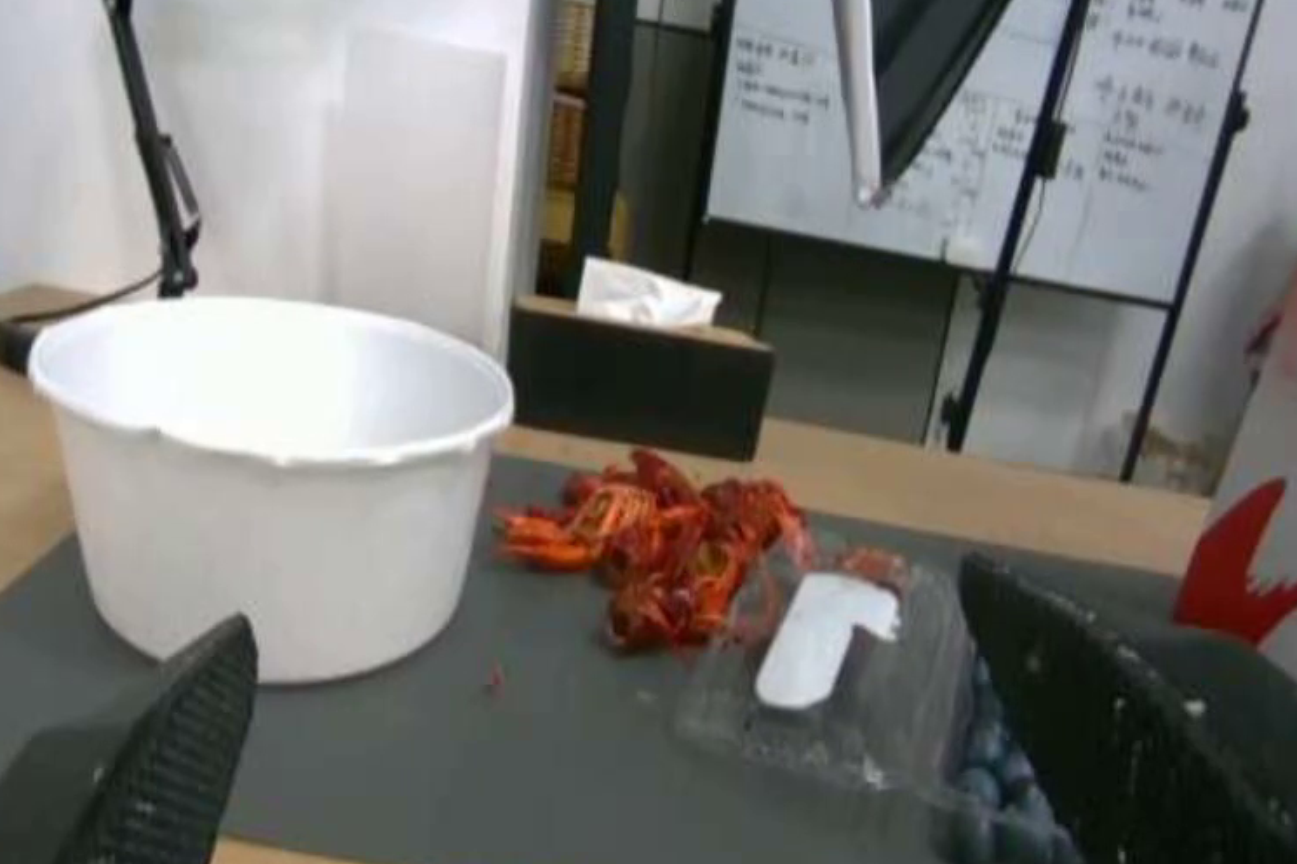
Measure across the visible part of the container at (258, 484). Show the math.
Real span ≈ 18.1 cm
Opposite edges: (59, 442), (474, 531)
Apparent span = sqrt((474 - 59)^2 + (531 - 442)^2) = 424 px
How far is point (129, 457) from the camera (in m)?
0.331
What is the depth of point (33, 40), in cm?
81.2
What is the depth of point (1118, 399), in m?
2.937
